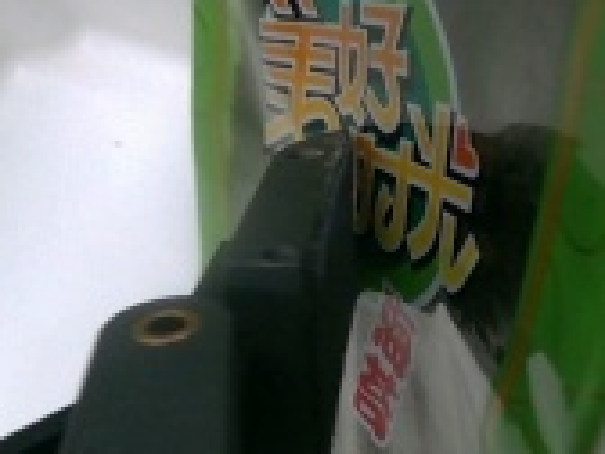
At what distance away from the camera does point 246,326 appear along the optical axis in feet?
0.246

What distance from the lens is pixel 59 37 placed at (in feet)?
0.757

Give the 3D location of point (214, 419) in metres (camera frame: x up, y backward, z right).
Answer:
(-0.014, -0.061, -0.006)

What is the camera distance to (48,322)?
20.1 cm

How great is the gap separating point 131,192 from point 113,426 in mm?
152

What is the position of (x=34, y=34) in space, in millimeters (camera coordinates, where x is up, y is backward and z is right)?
(54, -229, -73)

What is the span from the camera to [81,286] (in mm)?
203

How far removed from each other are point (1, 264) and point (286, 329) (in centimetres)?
15.4

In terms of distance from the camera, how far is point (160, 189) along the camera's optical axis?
0.680 feet

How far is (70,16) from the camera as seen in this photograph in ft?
0.741

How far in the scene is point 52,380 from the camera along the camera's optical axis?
0.194 m

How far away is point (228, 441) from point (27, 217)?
0.556 feet

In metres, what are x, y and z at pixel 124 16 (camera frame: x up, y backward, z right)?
(0.056, -0.217, -0.046)

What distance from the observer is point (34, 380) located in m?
0.196

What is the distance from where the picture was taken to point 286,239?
7.8 cm
